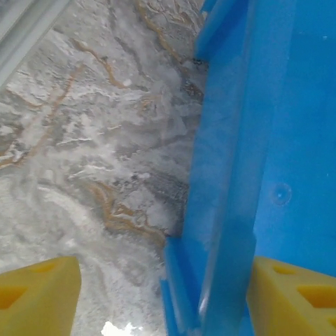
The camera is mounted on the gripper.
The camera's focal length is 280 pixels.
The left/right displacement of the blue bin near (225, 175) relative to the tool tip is 1.8 cm to the right.
